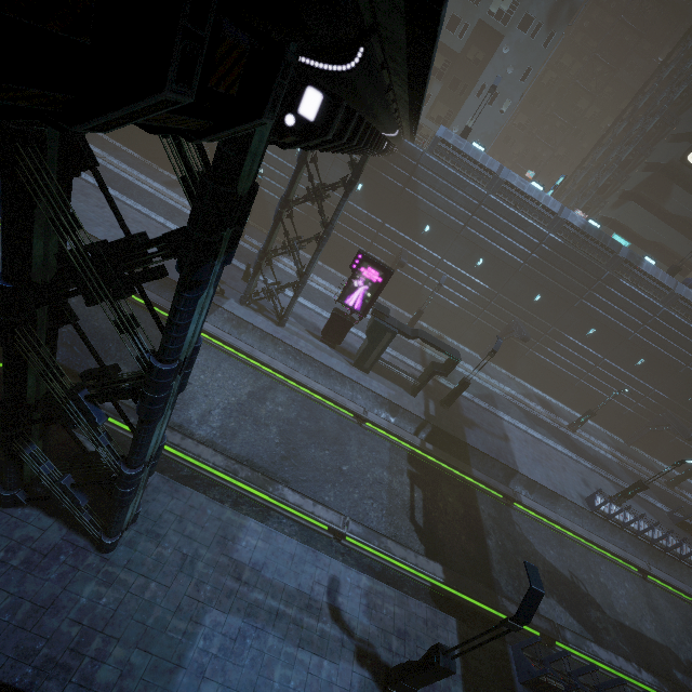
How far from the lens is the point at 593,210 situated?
137ft

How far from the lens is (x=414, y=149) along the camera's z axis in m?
26.8

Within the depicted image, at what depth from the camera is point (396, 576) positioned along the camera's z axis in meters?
13.2

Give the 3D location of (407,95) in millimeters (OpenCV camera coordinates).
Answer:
(1453, -5951, 8227)

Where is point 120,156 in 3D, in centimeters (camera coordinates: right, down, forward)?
(-1839, -1548, 2822)

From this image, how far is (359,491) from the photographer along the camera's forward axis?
1559 cm

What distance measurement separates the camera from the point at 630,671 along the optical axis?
47.3 ft

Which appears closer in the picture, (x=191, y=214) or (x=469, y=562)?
(x=191, y=214)

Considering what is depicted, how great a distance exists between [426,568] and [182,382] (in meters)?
12.1

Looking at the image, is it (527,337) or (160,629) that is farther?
(527,337)

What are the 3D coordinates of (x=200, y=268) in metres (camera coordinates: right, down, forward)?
(-1.95, -1.04, 4.64)

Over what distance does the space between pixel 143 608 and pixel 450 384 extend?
2198 cm

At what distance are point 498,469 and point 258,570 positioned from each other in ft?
53.5

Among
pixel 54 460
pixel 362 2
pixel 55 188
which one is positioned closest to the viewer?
pixel 362 2

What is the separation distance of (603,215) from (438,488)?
38.8m

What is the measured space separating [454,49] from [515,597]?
4507cm

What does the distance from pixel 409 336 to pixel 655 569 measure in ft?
68.6

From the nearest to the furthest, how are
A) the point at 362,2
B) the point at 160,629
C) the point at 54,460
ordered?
the point at 362,2 → the point at 160,629 → the point at 54,460

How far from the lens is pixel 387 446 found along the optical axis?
18875 mm

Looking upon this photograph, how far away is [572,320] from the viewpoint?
3114 cm

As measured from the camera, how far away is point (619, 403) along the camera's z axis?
34.0 m

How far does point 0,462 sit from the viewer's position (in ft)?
30.0

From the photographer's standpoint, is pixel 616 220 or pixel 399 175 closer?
pixel 399 175
